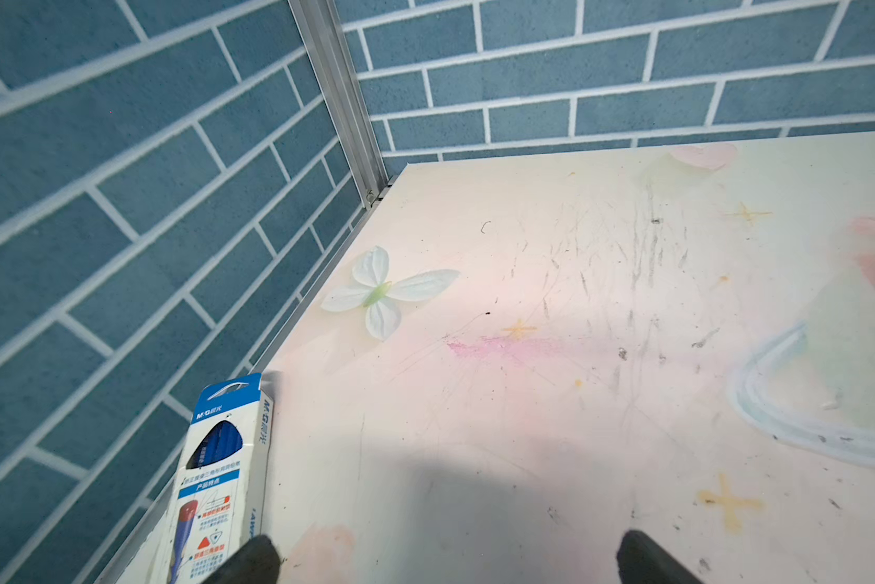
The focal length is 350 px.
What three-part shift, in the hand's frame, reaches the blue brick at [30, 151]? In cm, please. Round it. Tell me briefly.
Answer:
You'd move 23 cm to the left, 9 cm up and 15 cm forward.
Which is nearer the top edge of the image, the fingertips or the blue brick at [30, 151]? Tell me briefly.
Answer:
The blue brick at [30, 151] is closer to the top edge than the fingertips.
